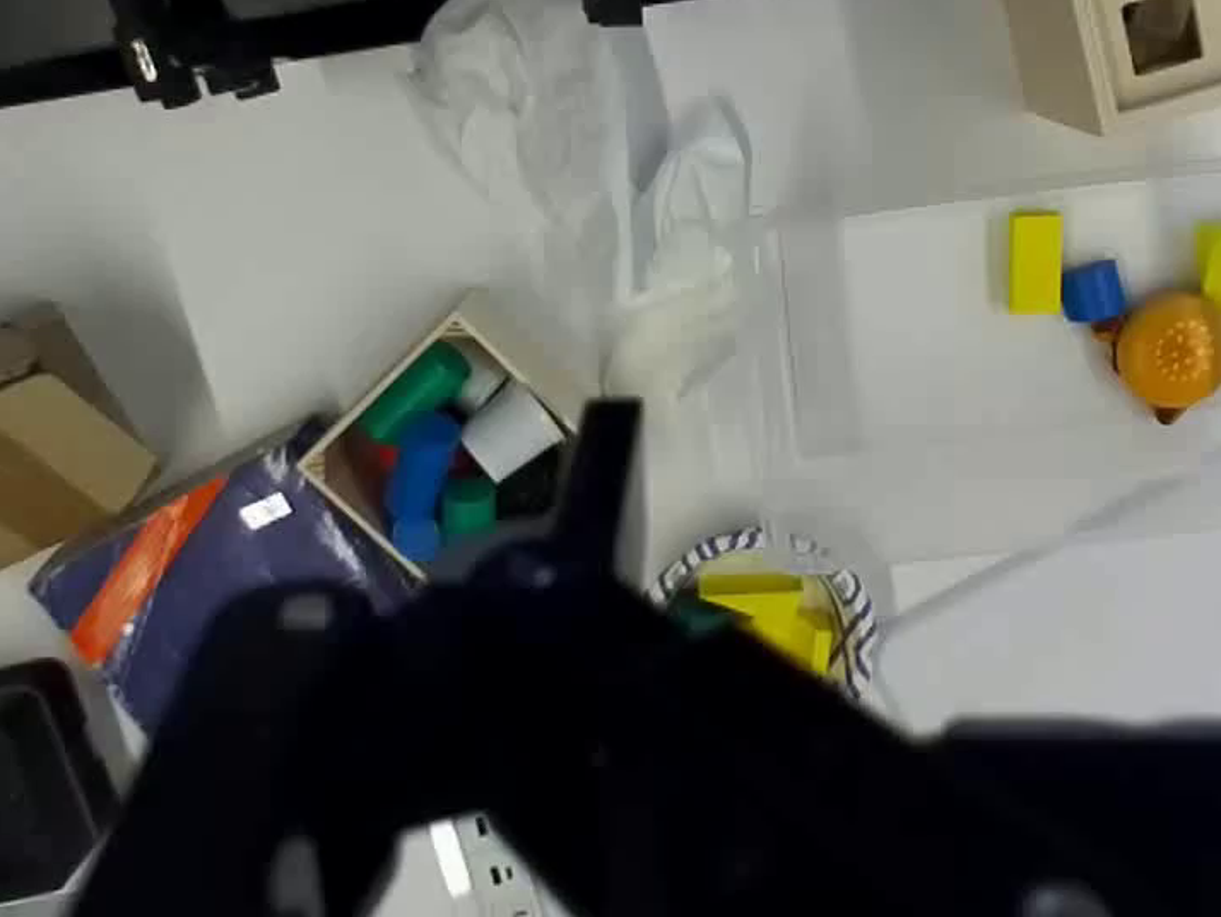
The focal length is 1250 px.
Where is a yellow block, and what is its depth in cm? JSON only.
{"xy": [1035, 226], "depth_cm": 73.7}
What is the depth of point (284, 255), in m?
0.736
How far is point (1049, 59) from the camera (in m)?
0.659
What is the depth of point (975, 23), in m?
0.726
